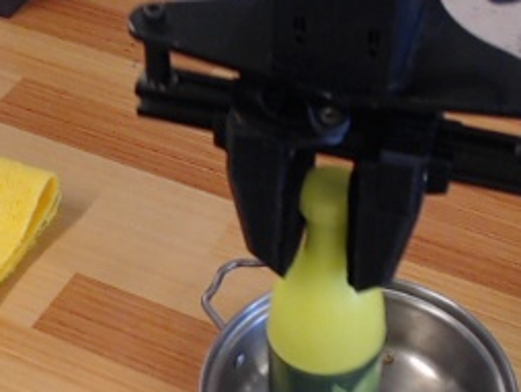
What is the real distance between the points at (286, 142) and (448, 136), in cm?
3.8
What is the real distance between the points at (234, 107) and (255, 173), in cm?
1.7
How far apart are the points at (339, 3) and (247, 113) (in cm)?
4.2
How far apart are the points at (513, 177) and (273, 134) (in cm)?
5.6
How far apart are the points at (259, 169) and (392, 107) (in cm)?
3.5
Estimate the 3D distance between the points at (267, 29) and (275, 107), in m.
0.02
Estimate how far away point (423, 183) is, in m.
0.28
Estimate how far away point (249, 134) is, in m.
0.29
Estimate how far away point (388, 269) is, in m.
0.31
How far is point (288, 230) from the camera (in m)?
0.33
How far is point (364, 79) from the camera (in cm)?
27.0
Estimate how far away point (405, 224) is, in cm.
29.5
